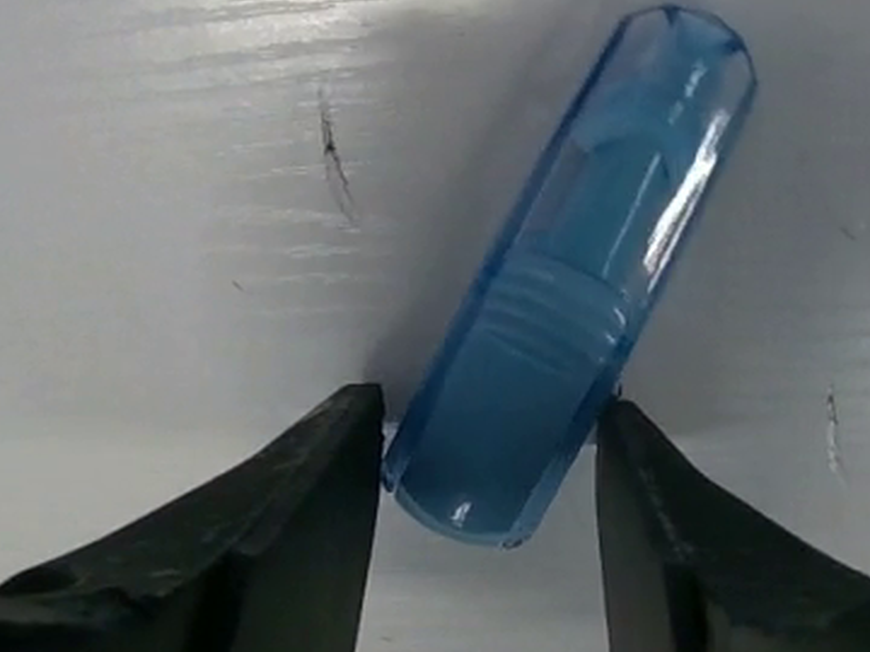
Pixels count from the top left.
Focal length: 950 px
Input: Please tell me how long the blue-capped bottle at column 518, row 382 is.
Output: About 8.4 centimetres, I think.
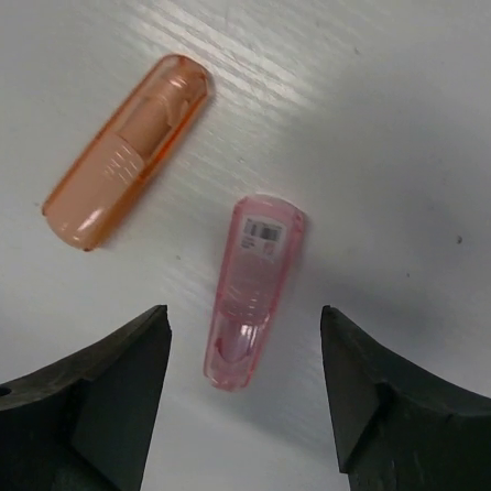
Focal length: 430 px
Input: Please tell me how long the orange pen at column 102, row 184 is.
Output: About 8.5 centimetres, I think.
